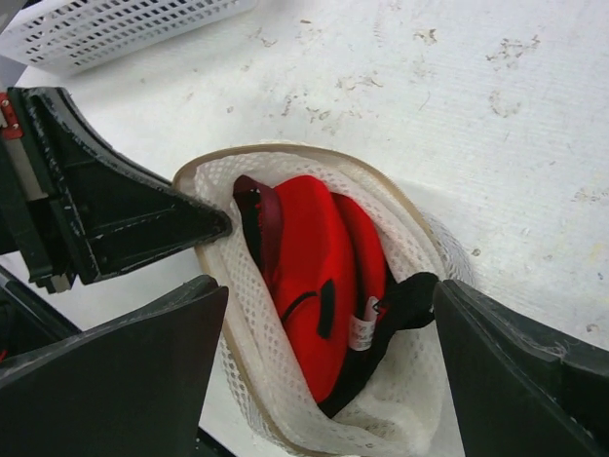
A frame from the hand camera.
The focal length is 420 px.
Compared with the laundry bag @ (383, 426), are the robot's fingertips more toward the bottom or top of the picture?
top

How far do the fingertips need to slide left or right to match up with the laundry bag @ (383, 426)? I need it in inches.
right: 1.0 in

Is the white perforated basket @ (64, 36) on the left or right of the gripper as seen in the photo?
left

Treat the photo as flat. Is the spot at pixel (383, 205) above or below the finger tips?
above

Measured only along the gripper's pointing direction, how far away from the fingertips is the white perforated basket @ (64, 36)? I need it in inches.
13.5 in

